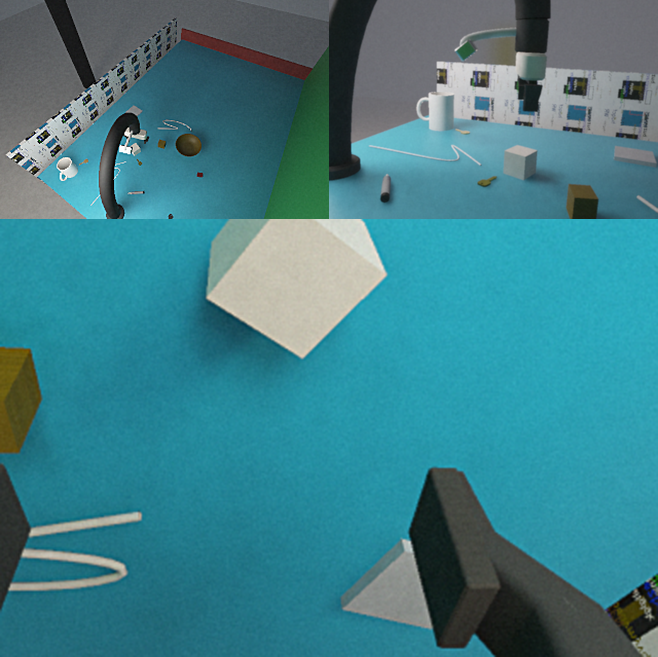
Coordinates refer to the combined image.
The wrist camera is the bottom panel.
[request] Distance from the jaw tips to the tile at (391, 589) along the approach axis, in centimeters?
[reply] It's 13.6 centimeters.
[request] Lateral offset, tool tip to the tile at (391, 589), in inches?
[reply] For the tile at (391, 589): 4.4 inches right.
